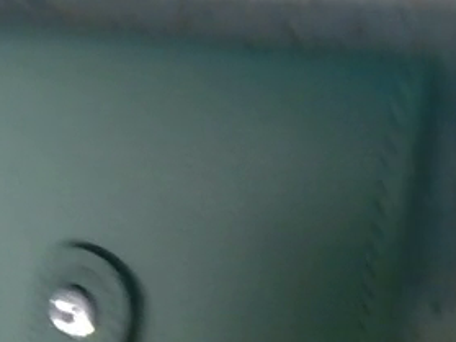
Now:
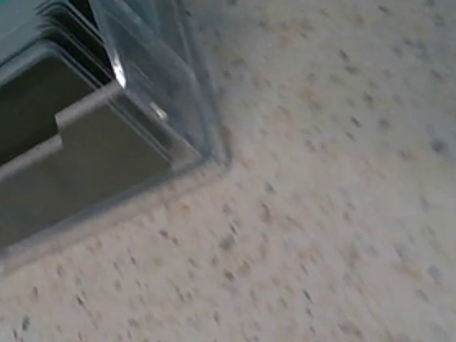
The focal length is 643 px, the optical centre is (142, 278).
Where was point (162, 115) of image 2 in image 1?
out of view
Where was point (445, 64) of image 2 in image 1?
out of view
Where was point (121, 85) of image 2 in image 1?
out of view
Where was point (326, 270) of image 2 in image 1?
out of view
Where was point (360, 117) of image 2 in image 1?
out of view
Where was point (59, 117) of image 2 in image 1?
out of view
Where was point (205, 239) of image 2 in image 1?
out of view
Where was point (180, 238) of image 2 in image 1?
out of view
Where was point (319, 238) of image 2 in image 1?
out of view
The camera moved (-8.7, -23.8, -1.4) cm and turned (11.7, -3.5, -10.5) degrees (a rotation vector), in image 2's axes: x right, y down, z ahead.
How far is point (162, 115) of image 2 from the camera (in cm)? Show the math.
In image 1: out of view, so can't triangulate
Depth by eye ≈ 17.3 cm
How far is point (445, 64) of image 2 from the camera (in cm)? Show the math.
In image 1: out of view, so can't triangulate
Depth by eye ≈ 16.0 cm
